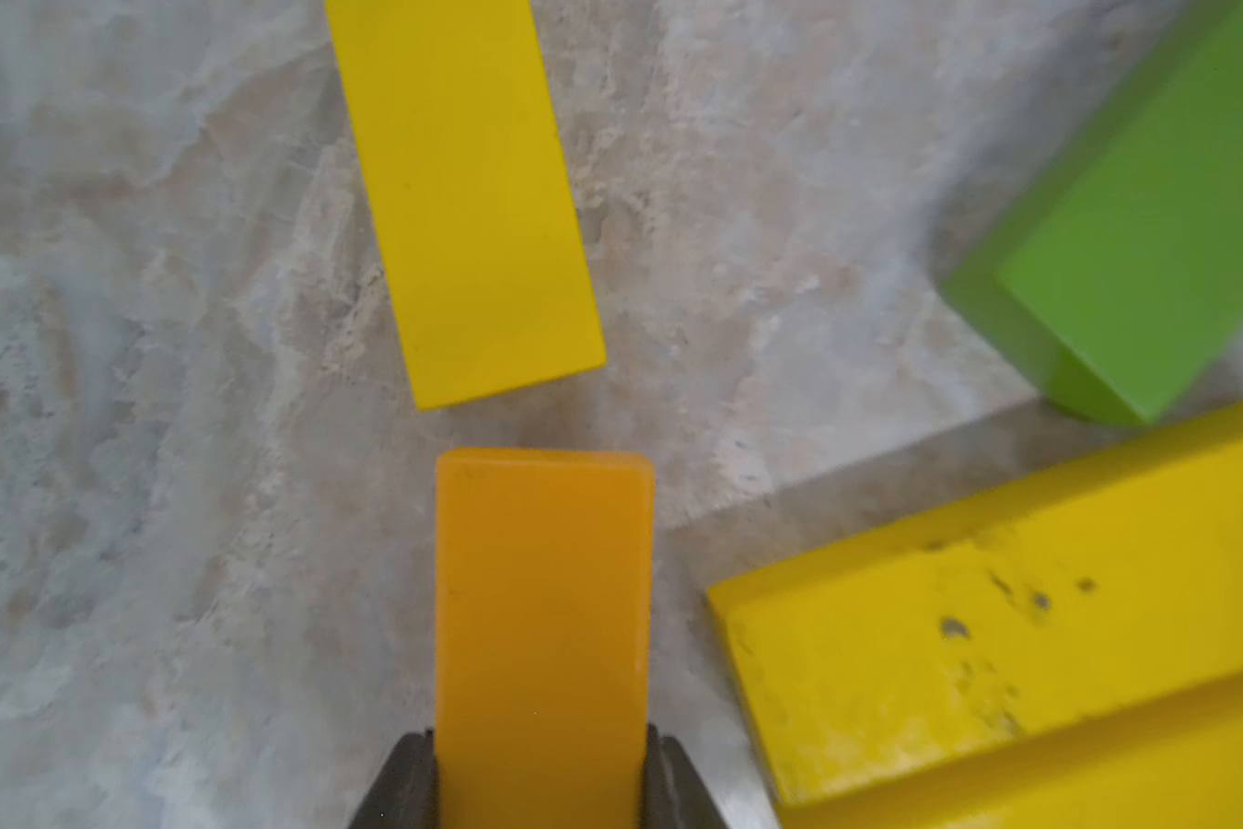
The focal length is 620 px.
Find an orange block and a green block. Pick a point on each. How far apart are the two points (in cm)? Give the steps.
Orange block: pixel (512, 784), depth ~ 8.0 cm
Green block: pixel (1175, 239), depth ~ 8.3 cm
Difference across the image ~ 11.1 cm
Depth difference = 8.3 - 8.0 = 0.3 cm
Total distance = sqrt(difference across the image**2 + depth difference**2) = sqrt(11.1**2 + 0.3**2) = 11.1 cm
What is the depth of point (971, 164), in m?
0.098
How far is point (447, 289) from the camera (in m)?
0.092
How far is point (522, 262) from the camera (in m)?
0.091
